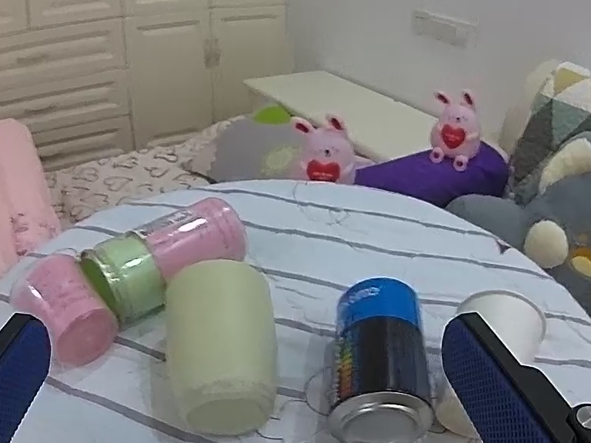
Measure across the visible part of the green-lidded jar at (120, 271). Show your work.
Actual span ≈ 6.4 cm
Endpoints: (105, 242), (144, 316)
Span in the image = sqrt((144 - 105)^2 + (316 - 242)^2) = 84 px
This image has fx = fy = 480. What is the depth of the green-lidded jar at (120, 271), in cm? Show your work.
Depth = focal length * actual span / span in the image = 480 * 6.4 / 84 = 36.6 cm
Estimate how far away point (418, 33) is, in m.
1.46
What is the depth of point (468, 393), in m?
0.09
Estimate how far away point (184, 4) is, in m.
1.93
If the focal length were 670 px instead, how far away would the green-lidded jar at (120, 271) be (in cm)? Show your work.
Depth = focal length * actual span / span in the image = 670 * 6.4 / 84 = 51.0 cm
